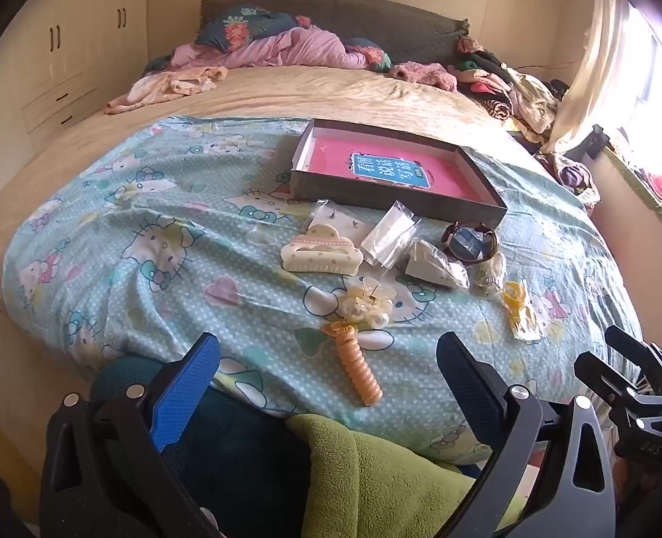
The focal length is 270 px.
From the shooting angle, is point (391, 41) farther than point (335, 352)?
Yes

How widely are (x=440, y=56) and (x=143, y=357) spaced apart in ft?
7.701

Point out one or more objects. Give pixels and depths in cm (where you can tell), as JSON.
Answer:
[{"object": "flower clip", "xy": [366, 305], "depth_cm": 21.8}, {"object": "orange spiral hair tie", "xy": [357, 363]}, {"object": "bag", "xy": [515, 297], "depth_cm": 26.2}, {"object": "clear packet", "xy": [390, 236]}, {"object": "green blanket", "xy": [392, 475], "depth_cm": 12.6}, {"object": "shallow grey box", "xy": [342, 189], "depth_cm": 30.6}]

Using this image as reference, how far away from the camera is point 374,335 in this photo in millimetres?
221

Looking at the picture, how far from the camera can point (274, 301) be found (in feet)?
0.754

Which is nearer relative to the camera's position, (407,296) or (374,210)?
(407,296)

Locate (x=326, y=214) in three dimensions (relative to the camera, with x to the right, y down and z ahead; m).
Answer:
(-0.005, -0.059, 0.287)

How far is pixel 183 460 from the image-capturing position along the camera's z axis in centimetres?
12.7

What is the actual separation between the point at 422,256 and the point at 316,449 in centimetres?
20.0

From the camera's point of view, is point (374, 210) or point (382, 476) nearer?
point (382, 476)

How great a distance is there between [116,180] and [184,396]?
433 millimetres

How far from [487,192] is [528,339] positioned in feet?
0.798

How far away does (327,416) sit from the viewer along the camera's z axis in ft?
0.611

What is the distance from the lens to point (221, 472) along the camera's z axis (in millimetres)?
128

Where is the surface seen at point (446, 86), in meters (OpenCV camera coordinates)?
(0.678, -1.058, 1.171)

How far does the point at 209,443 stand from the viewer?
0.142 metres

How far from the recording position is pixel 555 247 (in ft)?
1.094

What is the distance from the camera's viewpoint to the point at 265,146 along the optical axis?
405mm
